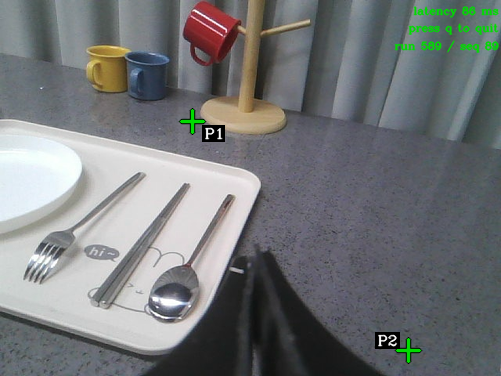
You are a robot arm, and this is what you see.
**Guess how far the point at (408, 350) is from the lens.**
29.6 centimetres

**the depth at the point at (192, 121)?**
62.6 centimetres

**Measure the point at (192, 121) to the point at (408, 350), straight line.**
45.1 centimetres

